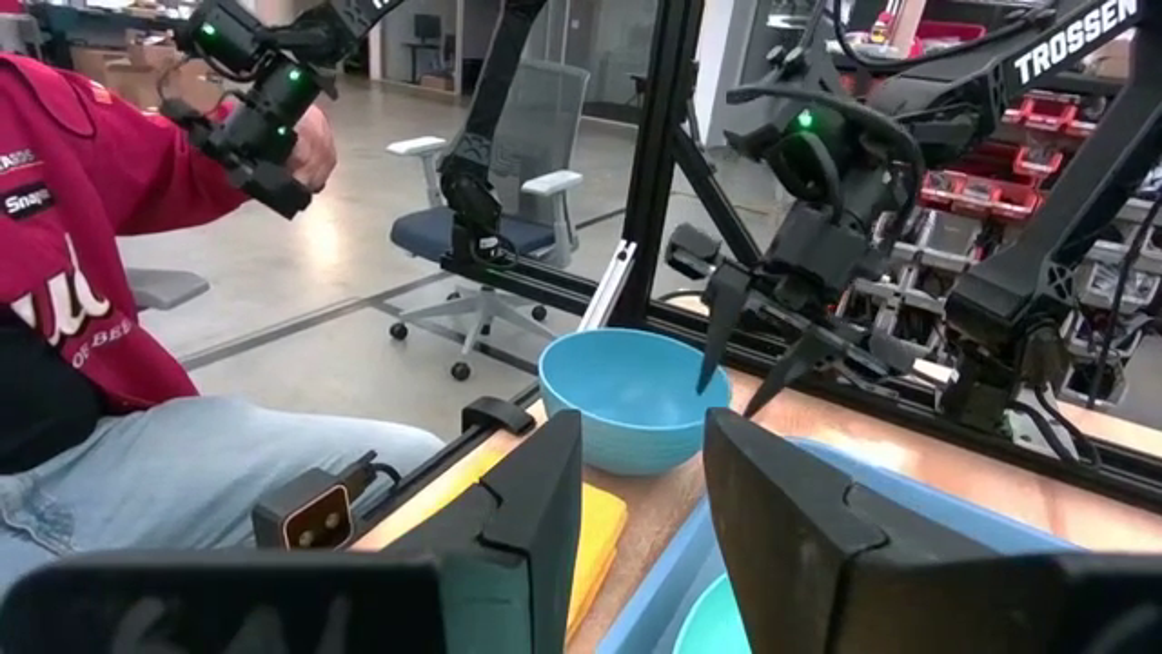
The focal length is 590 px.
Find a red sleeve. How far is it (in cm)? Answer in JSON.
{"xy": [167, 189], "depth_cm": 68.9}
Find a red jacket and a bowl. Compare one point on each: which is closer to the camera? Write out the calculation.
Red jacket: at (106, 178), depth ≈ 63.0 cm
Bowl: at (620, 373), depth ≈ 51.5 cm
Compare the depths: 51.5 < 63.0
Closer to the camera: bowl
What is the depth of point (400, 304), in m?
2.63
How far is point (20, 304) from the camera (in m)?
0.57
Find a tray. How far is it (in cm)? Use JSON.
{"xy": [687, 569], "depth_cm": 37.0}
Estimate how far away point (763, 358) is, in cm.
63.4
